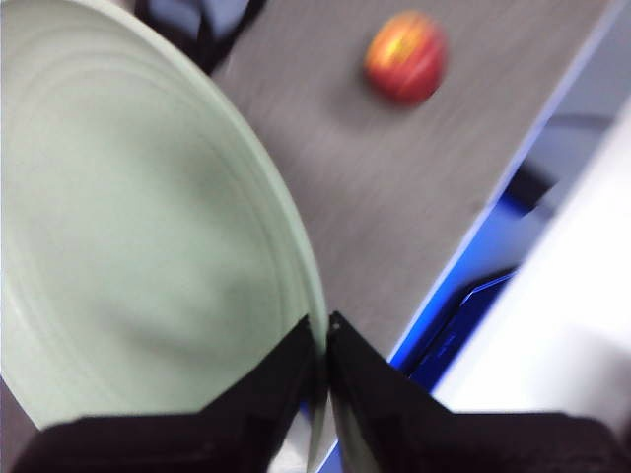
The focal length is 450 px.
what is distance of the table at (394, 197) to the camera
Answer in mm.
Roughly 427 millimetres from the viewpoint.
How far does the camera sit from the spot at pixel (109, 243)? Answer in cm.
It's 17.3 centimetres away.
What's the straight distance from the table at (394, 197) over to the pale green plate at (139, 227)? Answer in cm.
It comes to 29.7 centimetres.
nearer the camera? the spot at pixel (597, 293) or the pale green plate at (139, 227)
The pale green plate at (139, 227), I think.
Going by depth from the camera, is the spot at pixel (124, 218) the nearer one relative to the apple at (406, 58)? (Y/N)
Y.
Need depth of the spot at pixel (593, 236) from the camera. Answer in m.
Estimated at 0.396 metres.
